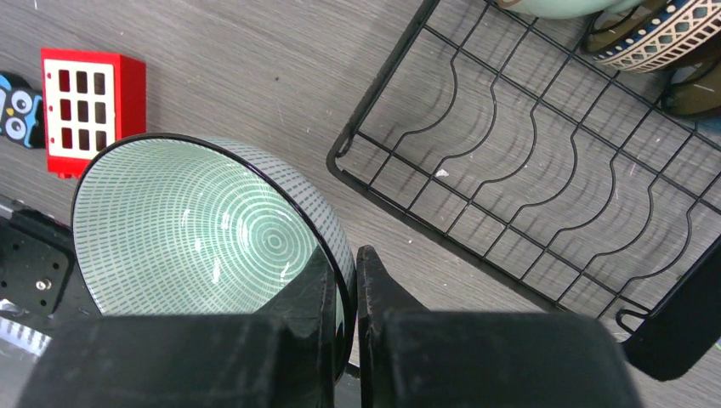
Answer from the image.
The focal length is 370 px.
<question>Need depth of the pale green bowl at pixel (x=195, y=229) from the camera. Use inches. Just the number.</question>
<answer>6.3</answer>
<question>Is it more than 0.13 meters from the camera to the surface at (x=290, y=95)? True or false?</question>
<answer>True.</answer>
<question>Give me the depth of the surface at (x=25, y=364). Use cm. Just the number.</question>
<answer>35.9</answer>
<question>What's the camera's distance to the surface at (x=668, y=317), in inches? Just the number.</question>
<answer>10.9</answer>
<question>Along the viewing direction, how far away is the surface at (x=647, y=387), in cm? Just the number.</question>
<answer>32.1</answer>
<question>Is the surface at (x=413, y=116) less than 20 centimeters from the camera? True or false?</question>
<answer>False.</answer>
